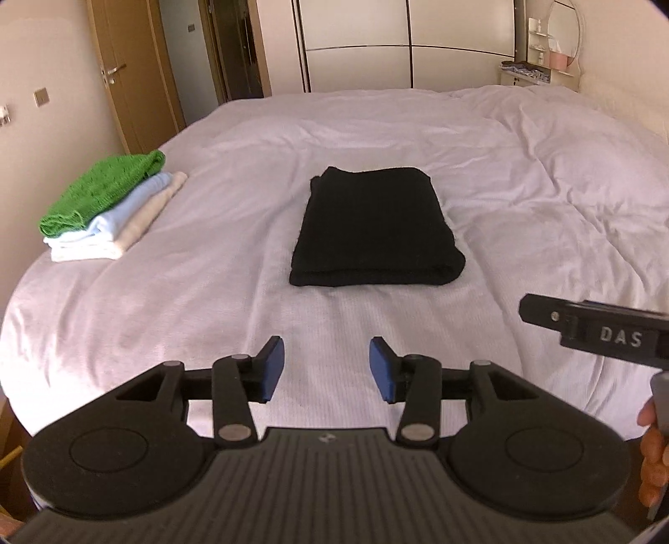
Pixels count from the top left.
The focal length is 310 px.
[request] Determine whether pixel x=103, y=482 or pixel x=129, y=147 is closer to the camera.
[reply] pixel x=103, y=482
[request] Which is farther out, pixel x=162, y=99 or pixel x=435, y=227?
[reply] pixel x=162, y=99
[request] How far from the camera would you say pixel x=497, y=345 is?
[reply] 285 millimeters
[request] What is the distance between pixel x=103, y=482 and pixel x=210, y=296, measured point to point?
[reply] 350 millimeters
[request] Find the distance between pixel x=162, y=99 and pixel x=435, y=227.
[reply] 2321 millimeters
